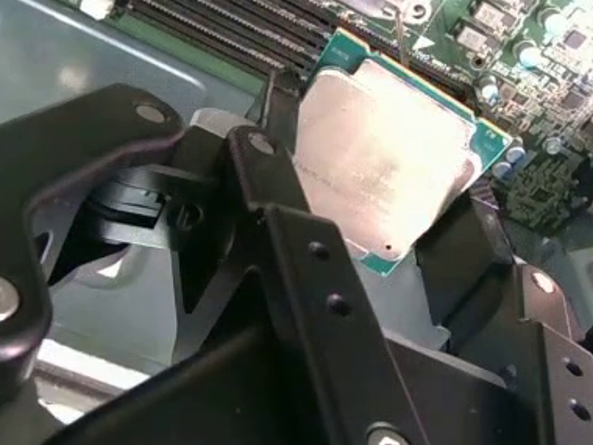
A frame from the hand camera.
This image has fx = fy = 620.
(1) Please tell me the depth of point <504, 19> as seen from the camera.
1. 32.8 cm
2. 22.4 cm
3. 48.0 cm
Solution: 2.
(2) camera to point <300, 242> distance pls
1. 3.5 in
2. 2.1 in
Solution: 1.
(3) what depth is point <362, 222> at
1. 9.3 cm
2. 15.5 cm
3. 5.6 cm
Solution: 2.
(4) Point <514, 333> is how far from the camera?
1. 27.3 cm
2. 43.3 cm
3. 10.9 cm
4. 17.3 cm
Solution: 3.
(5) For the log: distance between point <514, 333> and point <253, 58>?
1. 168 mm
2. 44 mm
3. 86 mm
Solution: 1.
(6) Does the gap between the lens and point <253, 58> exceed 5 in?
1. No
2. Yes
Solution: 2.
